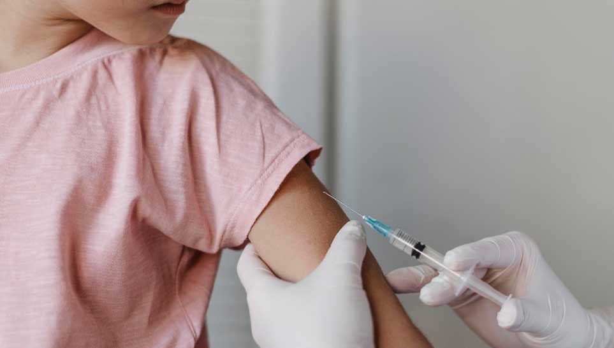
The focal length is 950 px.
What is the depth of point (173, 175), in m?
0.651
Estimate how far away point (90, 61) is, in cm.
66.7
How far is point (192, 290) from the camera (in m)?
0.697
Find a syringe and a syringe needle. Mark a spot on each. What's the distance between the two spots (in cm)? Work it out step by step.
Syringe: at (431, 258), depth ≈ 63.1 cm
Syringe needle: at (343, 204), depth ≈ 61.2 cm
Offset across the image ≈ 6.9 cm
Depth offset = 63.1 - 61.2 = 1.9 cm
Straight-line distance = sqrt(offset across the image^2 + depth offset^2) = sqrt(6.9^2 + 1.9^2) = 7.2 cm
